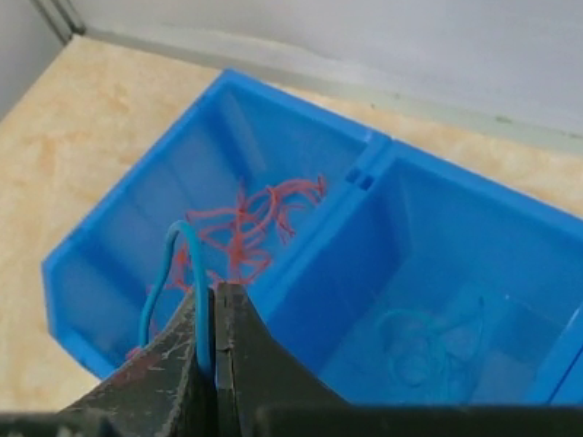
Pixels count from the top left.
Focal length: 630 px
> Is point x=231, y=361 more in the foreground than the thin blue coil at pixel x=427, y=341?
Yes.
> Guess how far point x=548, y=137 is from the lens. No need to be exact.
About 525 millimetres.
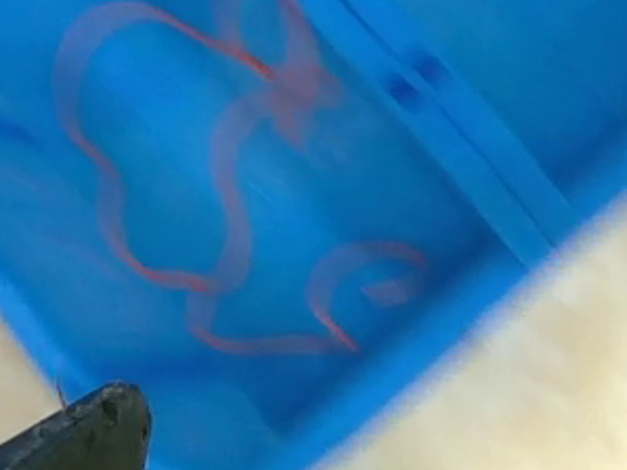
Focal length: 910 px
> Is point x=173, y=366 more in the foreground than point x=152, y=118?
Yes.
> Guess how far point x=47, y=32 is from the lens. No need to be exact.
About 409 millimetres.
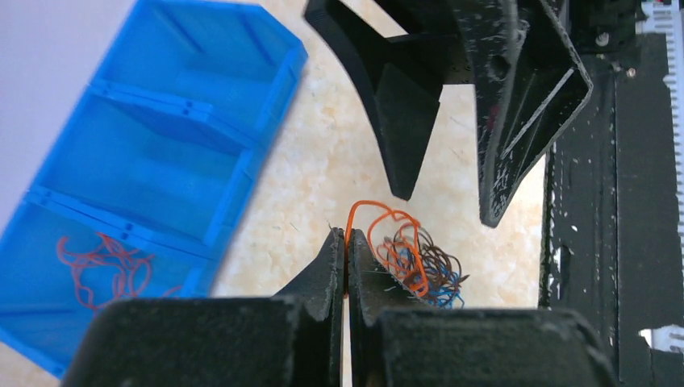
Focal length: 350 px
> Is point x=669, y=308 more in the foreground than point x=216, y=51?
Yes.
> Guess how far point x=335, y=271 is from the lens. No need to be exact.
About 98 millimetres.
